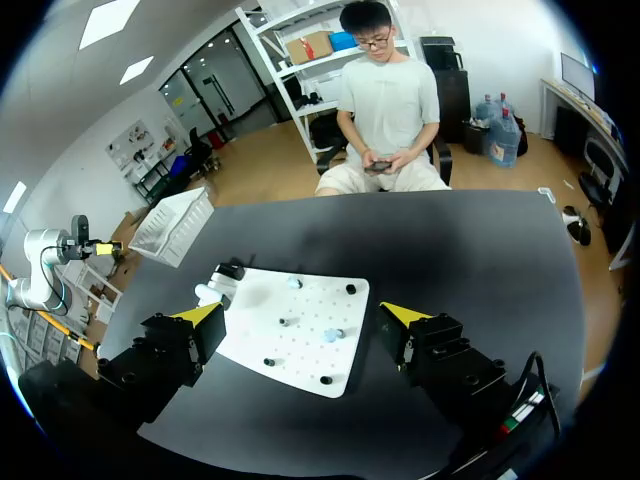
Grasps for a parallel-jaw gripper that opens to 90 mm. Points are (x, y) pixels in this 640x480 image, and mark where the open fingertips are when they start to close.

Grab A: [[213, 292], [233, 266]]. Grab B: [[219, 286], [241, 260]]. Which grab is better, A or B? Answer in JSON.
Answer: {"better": "B", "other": "blocked"}

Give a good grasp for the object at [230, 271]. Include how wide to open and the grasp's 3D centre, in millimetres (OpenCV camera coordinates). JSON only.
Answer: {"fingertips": [[228, 284], [238, 264]], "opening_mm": 44, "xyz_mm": [-137, 75, 367]}

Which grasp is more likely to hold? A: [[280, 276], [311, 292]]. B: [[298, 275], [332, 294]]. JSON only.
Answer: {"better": "A", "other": "slips"}

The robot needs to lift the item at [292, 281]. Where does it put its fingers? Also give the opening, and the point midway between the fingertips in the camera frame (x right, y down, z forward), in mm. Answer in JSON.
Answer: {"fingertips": [[284, 278], [306, 287]], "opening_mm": 42, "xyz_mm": [-20, 74, 309]}

